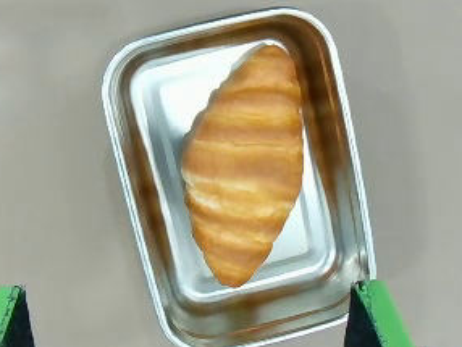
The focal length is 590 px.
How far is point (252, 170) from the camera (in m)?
0.318
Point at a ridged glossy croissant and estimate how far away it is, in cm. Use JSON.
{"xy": [243, 150], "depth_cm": 31.9}
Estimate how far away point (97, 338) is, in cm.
37.8
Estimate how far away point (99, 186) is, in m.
0.364
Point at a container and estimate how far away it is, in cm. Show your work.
Position in the image: (160, 81)
Edges: (206, 23), (282, 339)
Span in the image = √((282 − 206)² + (339 − 23)²) = 325 px
Real span ≈ 20.3 cm
Depth = focal length × real span ÷ span in the image = 590 × 20.3 ÷ 325 = 36.9 cm
